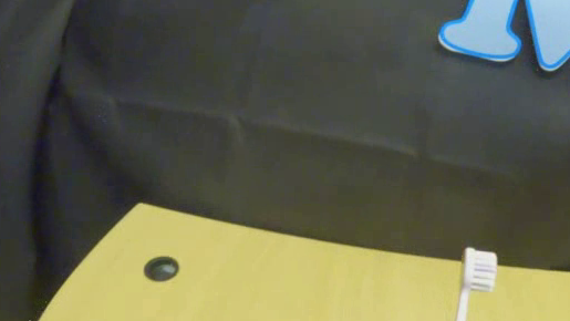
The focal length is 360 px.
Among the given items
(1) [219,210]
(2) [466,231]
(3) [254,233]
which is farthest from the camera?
(1) [219,210]

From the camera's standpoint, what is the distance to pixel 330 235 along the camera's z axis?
609 millimetres

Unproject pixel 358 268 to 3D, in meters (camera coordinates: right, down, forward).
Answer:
(0.107, 0.191, 0.518)

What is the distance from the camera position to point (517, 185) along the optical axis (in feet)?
1.548

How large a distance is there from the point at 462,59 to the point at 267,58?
31.2cm

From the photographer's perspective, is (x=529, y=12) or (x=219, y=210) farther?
(x=219, y=210)

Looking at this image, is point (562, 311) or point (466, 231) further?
point (466, 231)

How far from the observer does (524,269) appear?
0.479 meters

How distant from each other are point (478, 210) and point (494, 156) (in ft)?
0.361

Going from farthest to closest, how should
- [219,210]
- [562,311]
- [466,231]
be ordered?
[219,210] > [466,231] > [562,311]

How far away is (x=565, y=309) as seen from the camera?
370mm

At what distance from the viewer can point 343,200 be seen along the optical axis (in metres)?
0.583

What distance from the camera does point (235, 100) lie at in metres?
0.609

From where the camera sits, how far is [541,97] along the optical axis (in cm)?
42.4

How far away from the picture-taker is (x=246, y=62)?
1.917 feet

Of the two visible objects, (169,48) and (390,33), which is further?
(169,48)

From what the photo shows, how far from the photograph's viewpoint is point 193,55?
0.613 m

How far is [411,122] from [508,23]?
23.8 centimetres

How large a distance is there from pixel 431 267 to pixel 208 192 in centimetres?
44.1

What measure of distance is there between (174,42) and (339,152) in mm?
402

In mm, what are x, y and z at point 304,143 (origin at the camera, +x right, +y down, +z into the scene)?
(32, -31, 582)

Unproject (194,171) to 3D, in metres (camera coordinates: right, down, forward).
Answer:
(-0.182, 0.018, 0.676)

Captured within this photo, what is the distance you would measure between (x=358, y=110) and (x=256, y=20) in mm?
254
